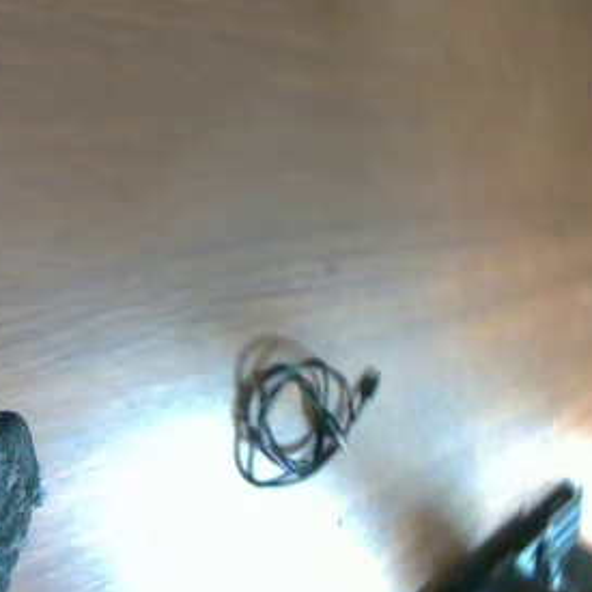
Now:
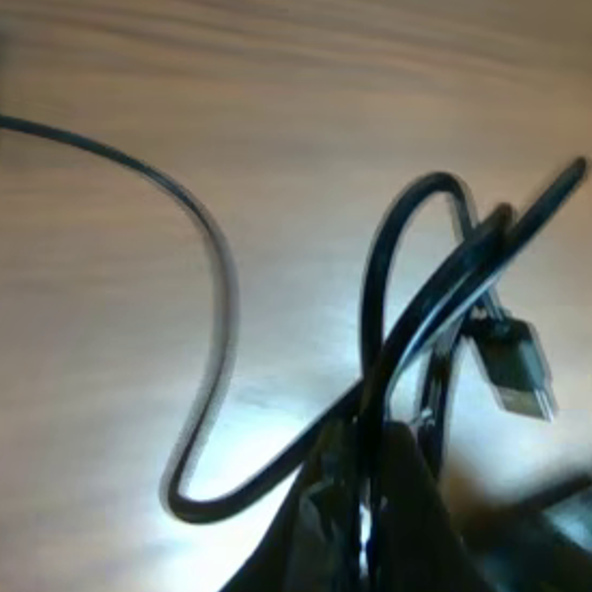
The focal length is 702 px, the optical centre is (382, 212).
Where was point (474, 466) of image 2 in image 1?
[464, 527]
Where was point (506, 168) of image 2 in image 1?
[484, 312]
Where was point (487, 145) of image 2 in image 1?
[473, 300]
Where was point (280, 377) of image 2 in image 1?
[357, 500]
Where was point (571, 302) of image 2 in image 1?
[520, 393]
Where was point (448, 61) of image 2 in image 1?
[452, 249]
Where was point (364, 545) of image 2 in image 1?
on the gripper
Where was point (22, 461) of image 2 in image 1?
out of view
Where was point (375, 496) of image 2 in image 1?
on the gripper
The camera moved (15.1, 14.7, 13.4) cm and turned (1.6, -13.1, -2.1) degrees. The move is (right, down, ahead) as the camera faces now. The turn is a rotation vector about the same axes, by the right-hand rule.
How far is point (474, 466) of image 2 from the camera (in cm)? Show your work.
Same point in image 1: (464, 527)
Lens distortion: small
Without the rotation = (464, 527) rotated by (-1.6, 13.1, 2.1) degrees = (623, 575)
Shift in x = 623 - 474 = 149 px
Pixels from centre = 623 - 382 = 241 px
Depth = (focal length · move right - pixels from centre · move ahead) / shift = (702 · 15.1 - 241 · 13.4) / 149 = (10600.2 - 3229.4) / 149 = 7370.8 / 149 = 49.5 cm
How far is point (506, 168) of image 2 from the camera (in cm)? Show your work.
Same point in image 1: (484, 312)
Lens distortion: small
Without the rotation = (484, 312) rotated by (-1.6, 13.1, 2.1) degrees = (653, 346)
Shift in y = 346 - 168 = 178 px
Pixels from centre = 346 - 212 = 134 px
Depth = (focal length · move down - pixels from centre · move ahead) / shift = (702 · 14.7 - 134 · 13.4) / 178 = (10319.4 - 1795.6) / 178 = 8523.8 / 178 = 47.9 cm
